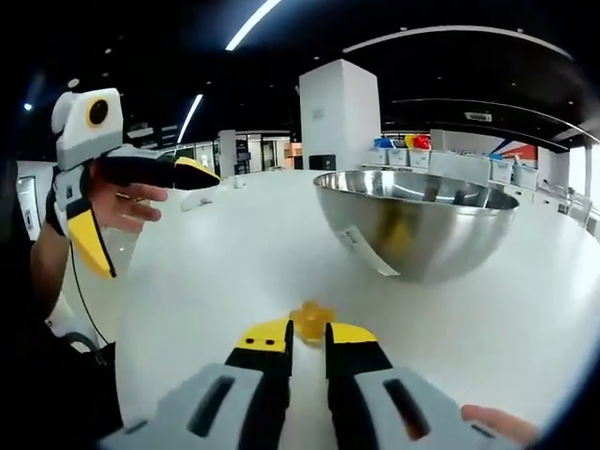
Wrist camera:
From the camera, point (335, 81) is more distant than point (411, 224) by 238.0 cm.
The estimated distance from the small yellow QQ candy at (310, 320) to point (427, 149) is 248.1 cm.
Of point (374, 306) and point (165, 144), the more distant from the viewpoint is point (165, 144).
